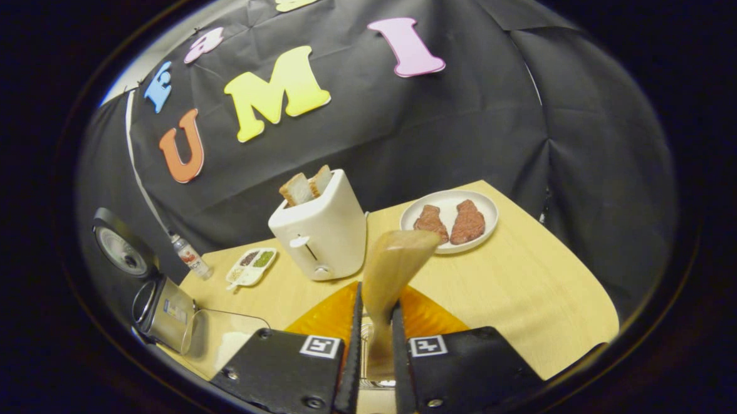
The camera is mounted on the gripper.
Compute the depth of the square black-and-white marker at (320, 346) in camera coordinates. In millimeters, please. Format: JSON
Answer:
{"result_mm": 61}
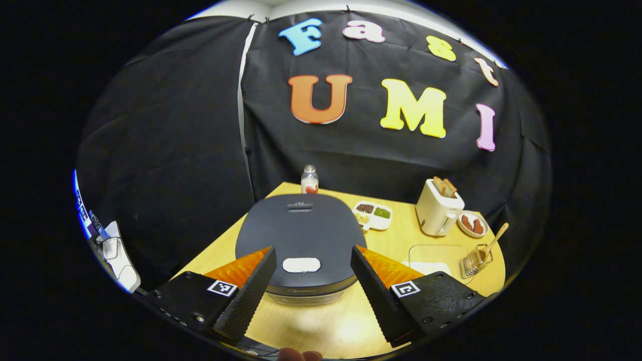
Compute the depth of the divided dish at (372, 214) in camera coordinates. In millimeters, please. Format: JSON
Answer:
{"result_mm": 545}
